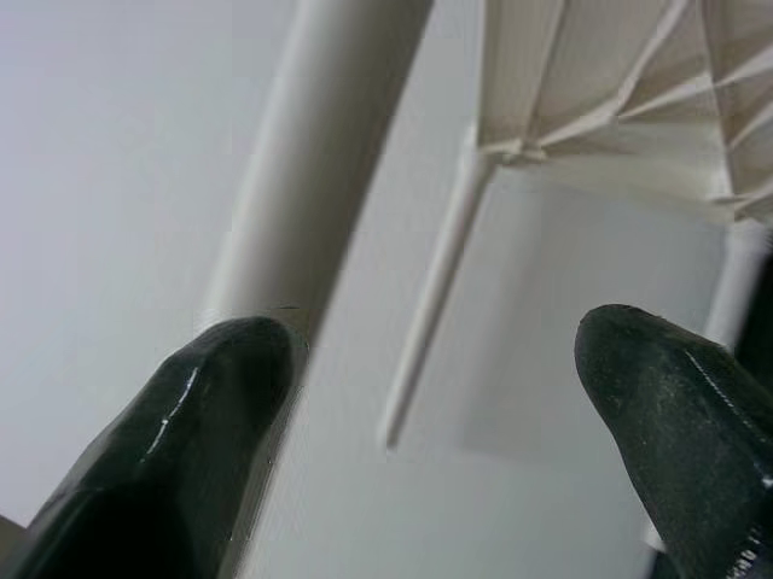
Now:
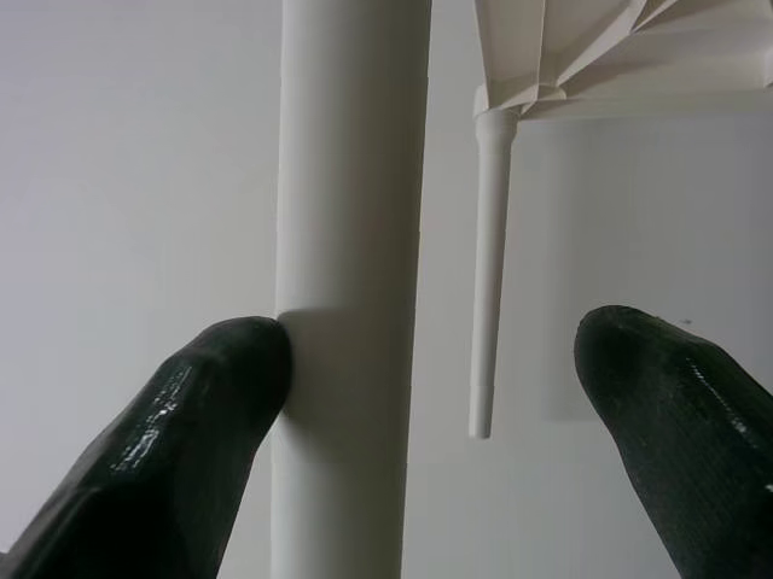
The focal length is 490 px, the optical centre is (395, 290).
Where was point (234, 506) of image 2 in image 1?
on the gripper
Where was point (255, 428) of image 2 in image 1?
on the gripper
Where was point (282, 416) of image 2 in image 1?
on the gripper
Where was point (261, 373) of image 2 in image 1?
on the gripper
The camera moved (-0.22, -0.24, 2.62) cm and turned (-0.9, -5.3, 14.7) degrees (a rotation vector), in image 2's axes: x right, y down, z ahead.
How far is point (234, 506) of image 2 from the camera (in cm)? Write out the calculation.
Match in image 1: it moves with the camera, so can't triangulate
Depth by eye ≈ 7.6 cm
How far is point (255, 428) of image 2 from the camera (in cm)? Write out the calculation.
Match in image 1: it moves with the camera, so can't triangulate
Depth by eye ≈ 8.0 cm
